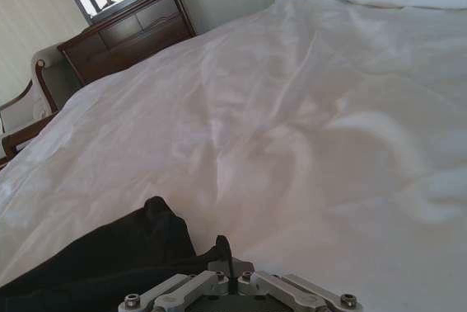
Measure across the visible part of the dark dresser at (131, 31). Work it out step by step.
Actual size ≈ 112.3 cm
Endpoints: (69, 62), (183, 7)
Apparent size = sqrt((183 - 69)^2 + (62 - 7)^2) = 127 px
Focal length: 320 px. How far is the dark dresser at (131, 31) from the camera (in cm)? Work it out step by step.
Depth = focal length * actual size / apparent size = 320 * 112.3 / 127 = 283.0 cm
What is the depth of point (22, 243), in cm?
45.3
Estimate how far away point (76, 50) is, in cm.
283.8
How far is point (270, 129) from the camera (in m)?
0.415
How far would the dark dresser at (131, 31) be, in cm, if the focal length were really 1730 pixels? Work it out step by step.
Depth = focal length * actual size / apparent size = 1730 * 112.3 / 127 = 1529.8 cm
